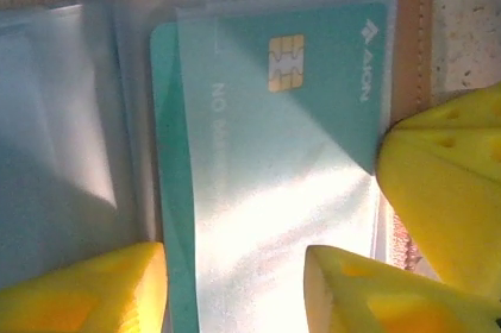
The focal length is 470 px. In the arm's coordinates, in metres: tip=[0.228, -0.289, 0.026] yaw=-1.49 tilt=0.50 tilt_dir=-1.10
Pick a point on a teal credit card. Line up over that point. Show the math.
Teal credit card: at (263, 159)
Where the gripper would land: (216, 246)
Gap right in the picture: about 0.011 m
Gap up in the picture: about 0.019 m
Picture right, in the arm's axes = (cos(yaw), sin(yaw)) = (cos(-1.49), sin(-1.49)) = (0.081, -0.997)
Picture up, in the arm's axes = (-sin(yaw), cos(yaw)) = (0.997, 0.081)
Move = gap right * picture right + gap up * picture up = 0.011 * (0.081, -0.997) + 0.019 * (0.997, 0.081) = (0.020, -0.009) m
Target = tip + move = (0.228, -0.289) + (0.020, -0.009) = (0.248, -0.298) m
Distance to move = sqrt(0.020^2 + (-0.009)^2) = 0.022 m
Lined up before moving (within 0.02 m)? 0.022 >= 0.02, so no
